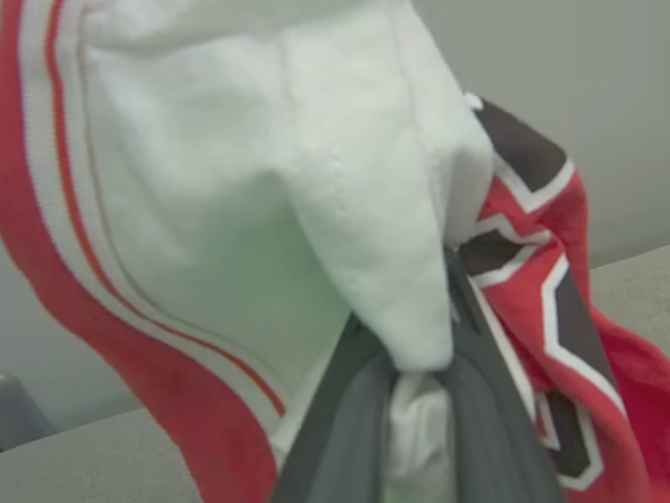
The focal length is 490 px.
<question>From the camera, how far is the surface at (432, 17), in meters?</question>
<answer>0.461 meters</answer>
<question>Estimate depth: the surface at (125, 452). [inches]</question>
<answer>14.3 inches</answer>
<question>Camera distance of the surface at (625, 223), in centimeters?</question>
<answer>69.7 centimeters</answer>
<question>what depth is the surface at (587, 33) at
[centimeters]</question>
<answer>50.5 centimeters</answer>
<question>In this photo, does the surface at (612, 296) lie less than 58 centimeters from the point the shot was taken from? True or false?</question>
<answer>True</answer>
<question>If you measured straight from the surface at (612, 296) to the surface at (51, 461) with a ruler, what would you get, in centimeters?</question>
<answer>46.8 centimeters</answer>
